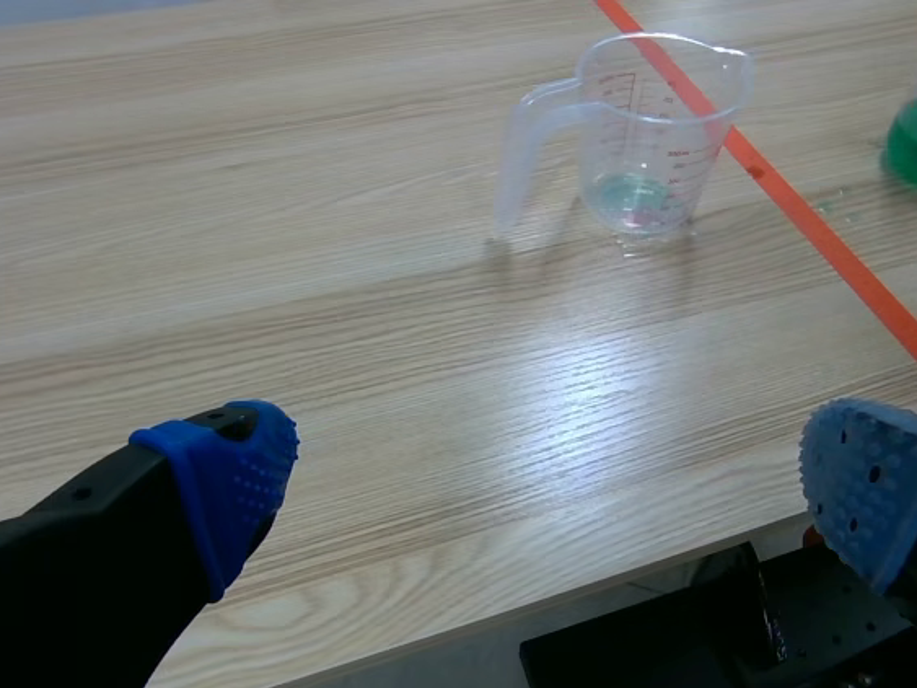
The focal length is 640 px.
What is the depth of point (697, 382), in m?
0.332
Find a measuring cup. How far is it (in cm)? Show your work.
Pixel: (650, 142)
Endpoints: (621, 231), (626, 34)
Apparent size = sqrt((626 - 621)^2 + (231 - 34)^2) = 197 px
Real size: about 11.1 cm
Depth = focal length * real size / apparent size = 640 * 11.1 / 197 = 36.1 cm
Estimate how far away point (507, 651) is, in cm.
91.2
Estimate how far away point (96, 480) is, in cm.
7.9
